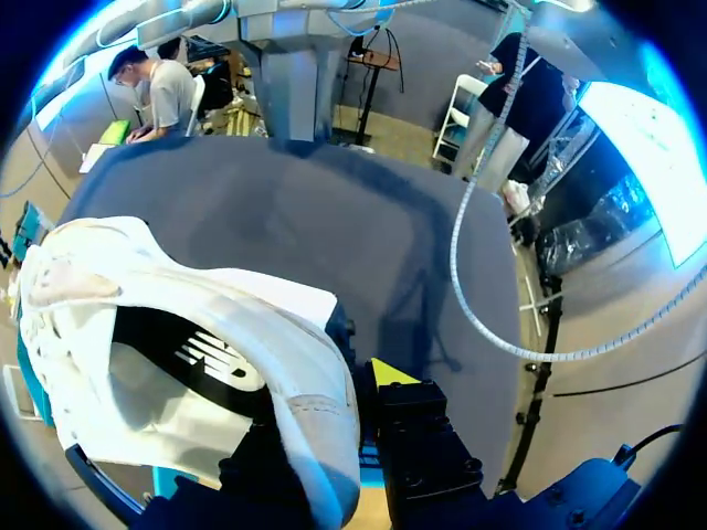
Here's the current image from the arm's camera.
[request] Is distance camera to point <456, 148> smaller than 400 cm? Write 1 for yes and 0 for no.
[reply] 1
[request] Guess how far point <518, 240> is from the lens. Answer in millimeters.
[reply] It's about 1566 mm away.
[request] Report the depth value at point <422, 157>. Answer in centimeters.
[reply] 181.1 cm or so.
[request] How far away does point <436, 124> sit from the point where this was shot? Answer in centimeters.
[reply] 193.8 cm from the camera.
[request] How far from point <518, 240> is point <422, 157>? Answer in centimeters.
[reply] Somewhere around 108.9 cm.
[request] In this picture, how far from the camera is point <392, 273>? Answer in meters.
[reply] Its depth is about 0.429 m.
